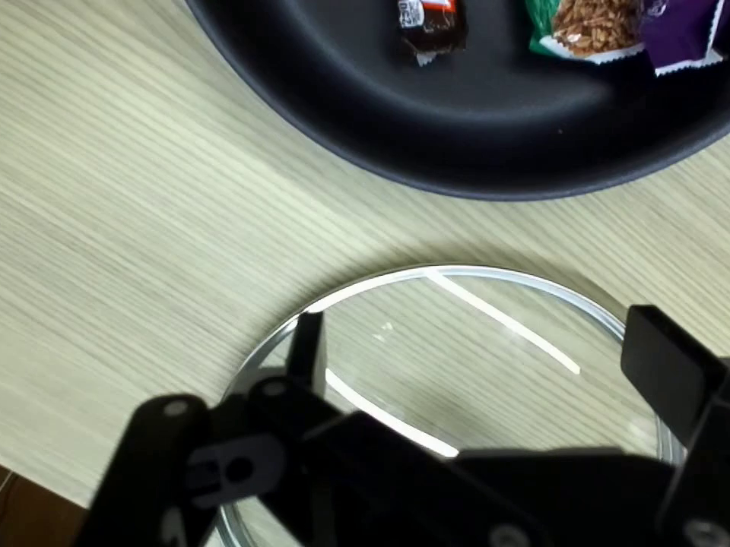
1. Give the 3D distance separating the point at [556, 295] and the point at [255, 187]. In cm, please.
16.6
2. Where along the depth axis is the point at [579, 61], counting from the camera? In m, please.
0.256
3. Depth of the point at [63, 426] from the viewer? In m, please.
0.330
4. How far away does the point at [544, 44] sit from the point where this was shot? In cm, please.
23.1
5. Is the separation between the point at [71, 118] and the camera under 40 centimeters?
Yes
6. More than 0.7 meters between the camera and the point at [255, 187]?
No
